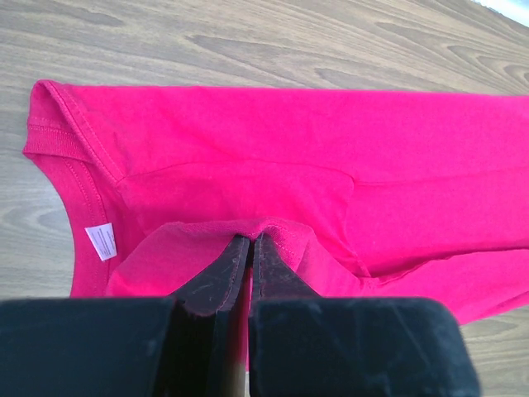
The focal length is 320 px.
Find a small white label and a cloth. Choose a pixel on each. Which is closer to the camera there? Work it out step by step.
Small white label: pixel (100, 235), depth: about 24.1 cm
Cloth: pixel (384, 193), depth: about 33.2 cm
Compare the depths: 24.1 < 33.2
Closer: small white label
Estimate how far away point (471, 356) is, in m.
0.376
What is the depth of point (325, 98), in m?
0.309
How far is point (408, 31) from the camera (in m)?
0.348
